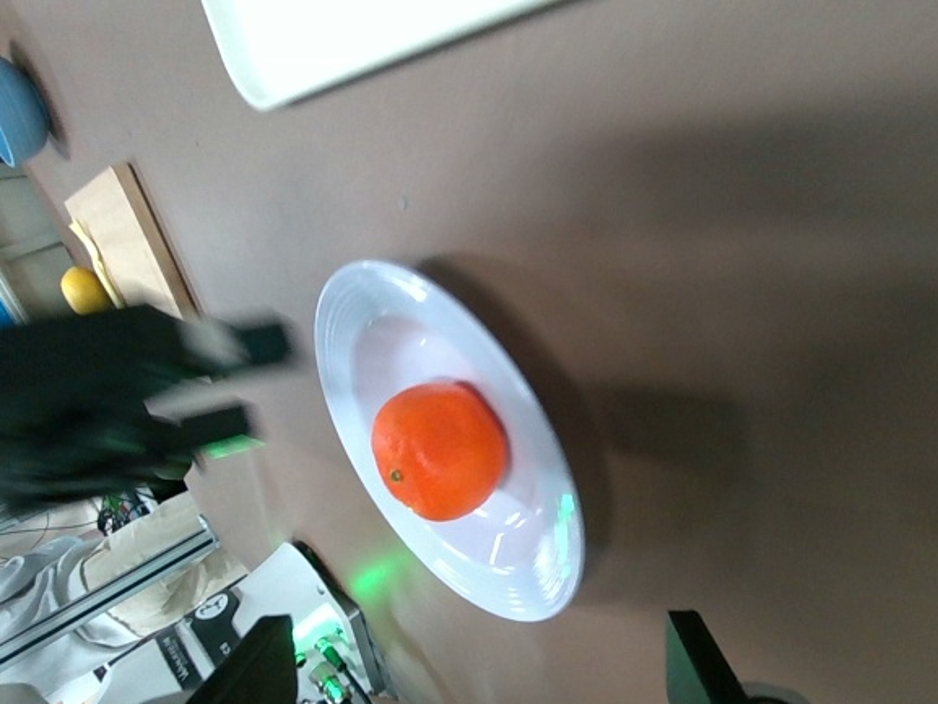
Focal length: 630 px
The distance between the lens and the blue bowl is 30 inches.
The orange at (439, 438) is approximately 3 inches in width.
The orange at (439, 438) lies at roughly 12 inches from the camera.
